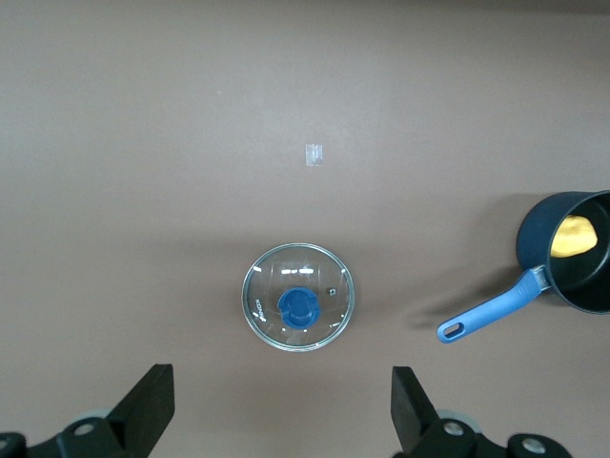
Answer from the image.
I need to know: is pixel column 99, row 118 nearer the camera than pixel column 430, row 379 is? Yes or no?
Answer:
Yes
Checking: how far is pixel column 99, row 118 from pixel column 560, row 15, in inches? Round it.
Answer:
Close to 26 in.
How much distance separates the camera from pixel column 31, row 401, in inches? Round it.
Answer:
The depth is 23 in.
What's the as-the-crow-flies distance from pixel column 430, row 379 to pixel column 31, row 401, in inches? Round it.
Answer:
Roughly 25 in in a straight line.
